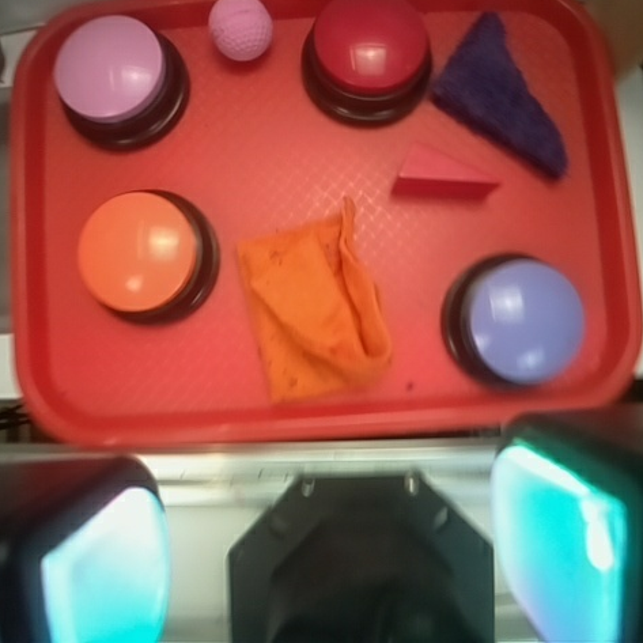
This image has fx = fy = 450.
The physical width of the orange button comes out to 2.8 inches.
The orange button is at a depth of 10.2 inches.
